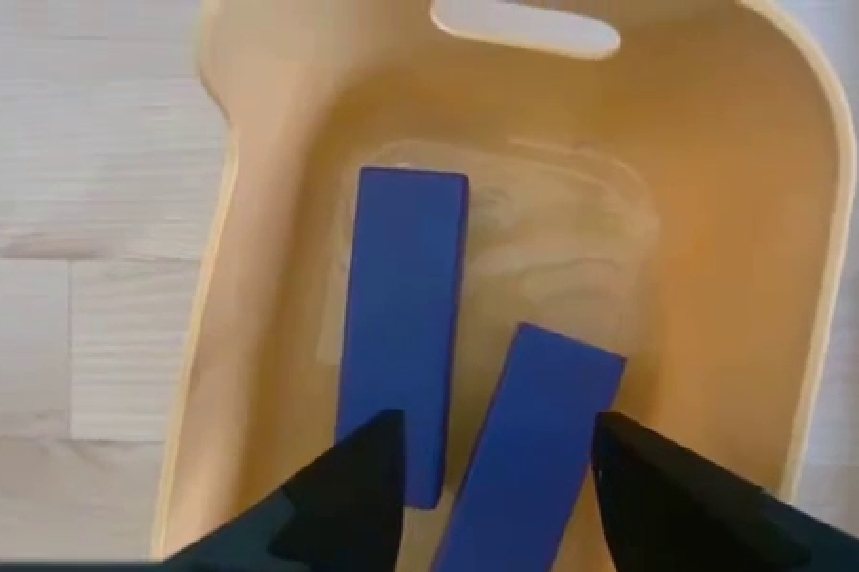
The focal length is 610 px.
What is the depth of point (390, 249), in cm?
13.2
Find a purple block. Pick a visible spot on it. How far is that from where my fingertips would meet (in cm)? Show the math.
Where the fingertips would meet: pixel (499, 440), depth ~ 10.9 cm
Purple block: pixel (514, 483), depth ~ 13.5 cm
Forward = object depth - fingertip depth = 13.5 - 10.9 = 2.6 cm
Right of the fingertips ~ 0.6 cm
Down from the fingertips ~ 1.4 cm
Straight-line distance = sqrt(forward**2 + right**2 + down**2) = sqrt(2.6**2 + 0.6**2 + 1.4**2) = 3.0 cm
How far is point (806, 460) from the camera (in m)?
0.150
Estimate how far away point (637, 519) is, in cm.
8.6
